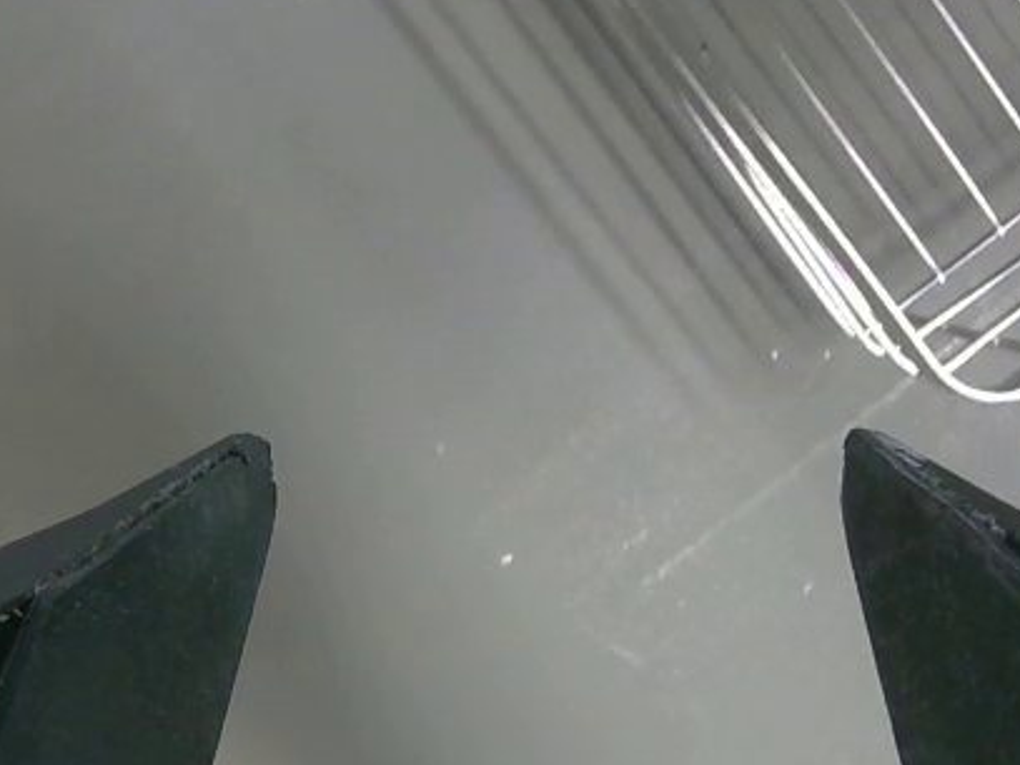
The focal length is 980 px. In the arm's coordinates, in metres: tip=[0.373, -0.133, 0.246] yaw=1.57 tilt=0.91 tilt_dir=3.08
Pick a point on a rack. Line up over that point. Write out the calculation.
Rack: pixel (971, 66)
Spot straight below the gripper: (514, 400)
Error right in the picture ≈ 0.181 m
Error up in the picture ≈ 0.131 m
Picture right, in the arm's axes = (cos(yaw), sin(yaw)) = (cos(1.57), sin(1.57)) = (0.001, 1.000)
Picture up, in the arm's axes = (-sin(yaw), cos(yaw)) = (-1.000, 0.001)
Move = error right · picture right + error up · picture up = 0.181 · (0.001, 1.000) + 0.131 · (-1.000, 0.001) = (-0.131, 0.181) m
Goal = tip + move = (0.373, -0.133) + (-0.131, 0.181) = (0.242, 0.048) m
Length of the move = √((-0.131)² + 0.181²) = 0.223 m
Lined up to begin with (within 0.02 m)? 0.223 ≥ 0.02, so no
